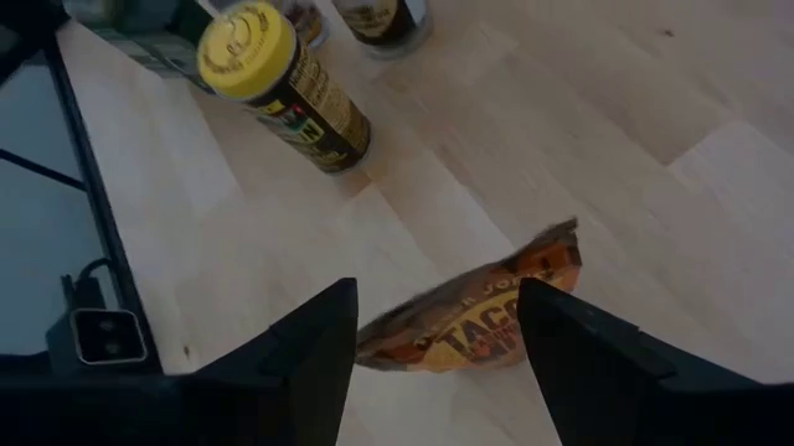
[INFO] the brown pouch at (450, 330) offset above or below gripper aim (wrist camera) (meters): 0.03 down
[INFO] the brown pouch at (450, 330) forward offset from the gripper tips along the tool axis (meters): 0.02
